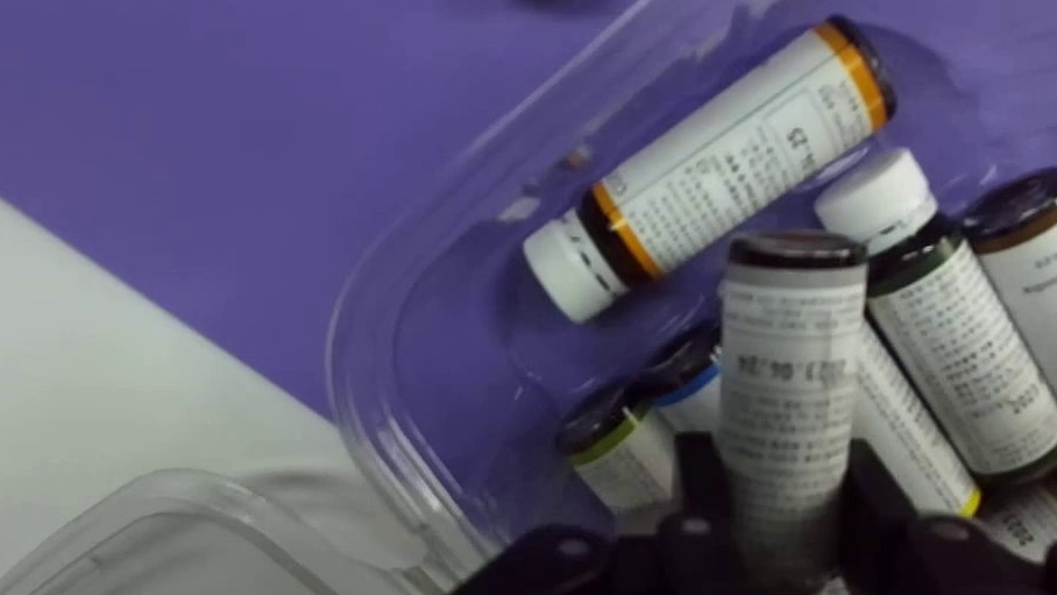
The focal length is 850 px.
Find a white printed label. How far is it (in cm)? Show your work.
Location: (793, 369)
Opposite edges: (721, 424), (850, 429)
Size in pixels = √((850 − 721)² + (429 − 424)²) = 129 px
Actual size ≈ 2.2 cm
Depth = focal length × actual size ÷ size in pixels = 850 × 2.2 ÷ 129 = 14.5 cm
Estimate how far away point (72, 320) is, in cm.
20.3
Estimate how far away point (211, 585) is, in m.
0.23
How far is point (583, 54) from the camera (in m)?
0.18
